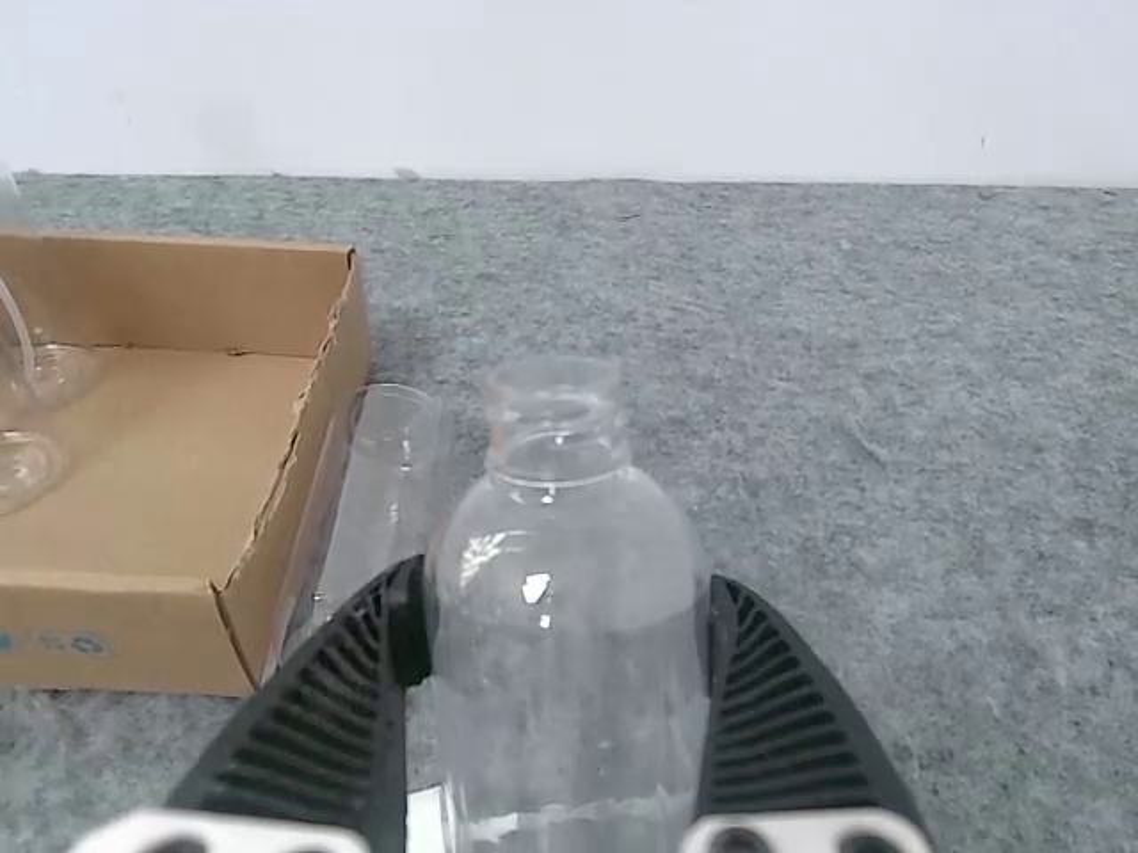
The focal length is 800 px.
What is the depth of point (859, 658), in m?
0.256
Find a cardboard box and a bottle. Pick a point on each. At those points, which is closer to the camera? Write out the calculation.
Cardboard box: pixel (148, 581), depth: about 18.7 cm
Bottle: pixel (539, 763), depth: about 12.5 cm
Depths: 12.5 < 18.7
Closer: bottle
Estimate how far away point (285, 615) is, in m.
0.234
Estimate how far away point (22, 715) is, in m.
0.224
